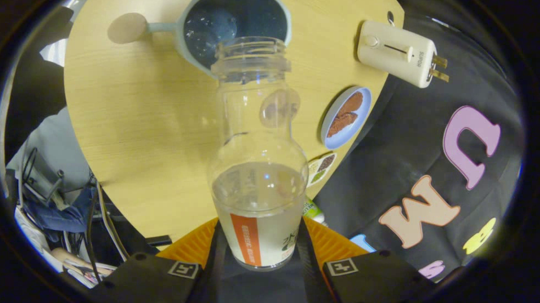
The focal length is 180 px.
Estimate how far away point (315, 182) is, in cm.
69.5
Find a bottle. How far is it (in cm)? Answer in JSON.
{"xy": [258, 166], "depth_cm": 8.7}
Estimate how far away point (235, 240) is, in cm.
10.8
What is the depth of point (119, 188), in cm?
24.4
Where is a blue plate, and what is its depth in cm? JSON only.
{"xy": [333, 142], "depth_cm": 46.9}
